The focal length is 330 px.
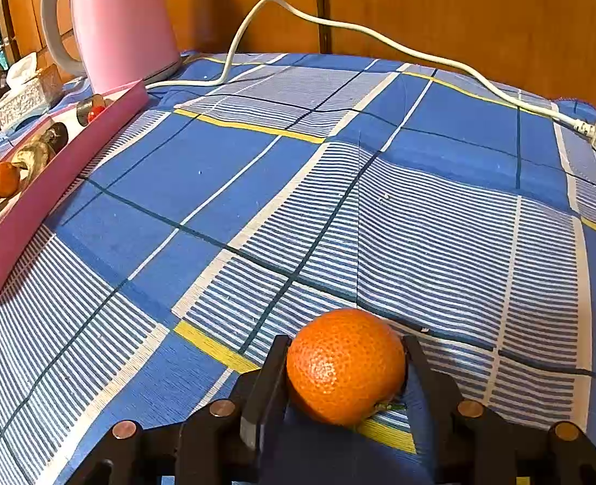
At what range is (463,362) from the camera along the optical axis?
0.356 ft

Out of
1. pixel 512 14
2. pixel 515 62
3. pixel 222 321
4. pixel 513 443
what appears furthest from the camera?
pixel 515 62

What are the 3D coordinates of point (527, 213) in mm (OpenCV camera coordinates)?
(129, -18, 157)

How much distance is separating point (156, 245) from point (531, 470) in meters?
0.190

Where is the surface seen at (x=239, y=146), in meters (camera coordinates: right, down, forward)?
(-0.044, -0.071, 0.239)

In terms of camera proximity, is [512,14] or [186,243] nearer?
[186,243]

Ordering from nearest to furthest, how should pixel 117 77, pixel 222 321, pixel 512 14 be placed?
pixel 222 321 → pixel 512 14 → pixel 117 77

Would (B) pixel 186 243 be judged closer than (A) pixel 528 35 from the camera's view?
Yes

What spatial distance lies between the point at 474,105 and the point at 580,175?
0.118 metres

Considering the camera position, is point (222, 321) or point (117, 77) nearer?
point (222, 321)

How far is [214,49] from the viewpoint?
499 mm

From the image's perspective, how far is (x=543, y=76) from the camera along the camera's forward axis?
0.905ft

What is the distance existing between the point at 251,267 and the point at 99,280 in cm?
8.9

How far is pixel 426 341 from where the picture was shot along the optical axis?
11.8 centimetres

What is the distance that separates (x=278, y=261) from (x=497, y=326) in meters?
0.102

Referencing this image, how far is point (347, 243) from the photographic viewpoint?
15.8 cm

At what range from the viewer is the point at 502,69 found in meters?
0.302

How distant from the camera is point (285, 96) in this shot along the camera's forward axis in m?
0.295

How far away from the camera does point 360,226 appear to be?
16.6cm

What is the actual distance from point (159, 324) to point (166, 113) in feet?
0.767

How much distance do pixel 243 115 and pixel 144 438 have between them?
0.853 feet

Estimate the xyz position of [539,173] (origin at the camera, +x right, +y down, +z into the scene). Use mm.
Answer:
(162, -50, 181)

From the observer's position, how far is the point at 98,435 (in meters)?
0.100
